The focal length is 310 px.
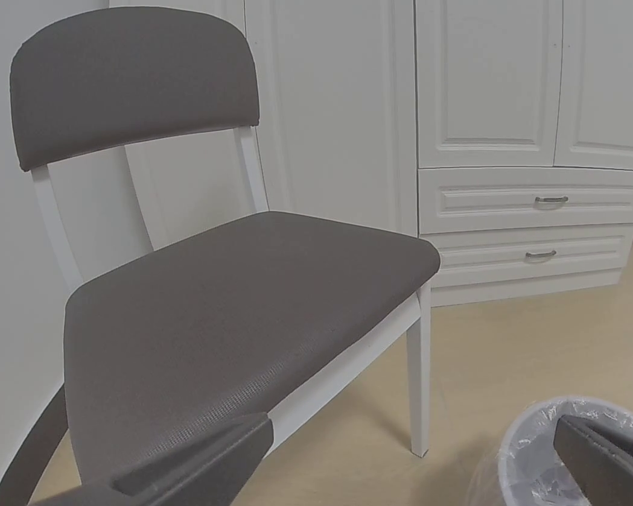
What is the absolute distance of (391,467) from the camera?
0.503 m

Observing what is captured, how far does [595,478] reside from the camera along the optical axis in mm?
44

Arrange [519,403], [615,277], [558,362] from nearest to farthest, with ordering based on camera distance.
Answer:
1. [519,403]
2. [558,362]
3. [615,277]

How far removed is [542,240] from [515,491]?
792 millimetres

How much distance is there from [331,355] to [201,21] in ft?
1.789

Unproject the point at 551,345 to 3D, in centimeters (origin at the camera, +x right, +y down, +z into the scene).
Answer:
(62.2, 25.4, 66.2)

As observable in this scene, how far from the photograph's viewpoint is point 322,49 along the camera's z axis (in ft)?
2.226

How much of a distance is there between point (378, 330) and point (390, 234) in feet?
0.431

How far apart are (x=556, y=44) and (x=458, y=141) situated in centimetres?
38.5

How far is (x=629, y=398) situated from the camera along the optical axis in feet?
1.412

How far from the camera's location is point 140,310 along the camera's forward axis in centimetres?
31.3

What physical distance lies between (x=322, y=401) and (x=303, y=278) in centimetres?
12.0

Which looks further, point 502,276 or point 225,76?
point 502,276

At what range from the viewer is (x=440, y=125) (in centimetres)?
70.7

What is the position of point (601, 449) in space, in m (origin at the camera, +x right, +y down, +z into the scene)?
(0.063, 0.047, 0.044)

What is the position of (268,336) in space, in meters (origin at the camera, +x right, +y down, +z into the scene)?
(-0.038, 0.063, 0.241)

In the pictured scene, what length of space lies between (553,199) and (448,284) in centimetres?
41.4

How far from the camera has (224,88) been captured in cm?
50.1

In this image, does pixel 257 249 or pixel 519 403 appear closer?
pixel 257 249

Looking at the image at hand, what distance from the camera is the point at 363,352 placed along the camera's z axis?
0.994 feet

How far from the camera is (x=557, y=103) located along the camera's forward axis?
61.9 centimetres

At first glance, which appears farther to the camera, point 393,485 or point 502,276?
point 502,276

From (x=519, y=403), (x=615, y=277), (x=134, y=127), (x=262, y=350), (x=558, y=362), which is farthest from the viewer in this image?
(x=615, y=277)
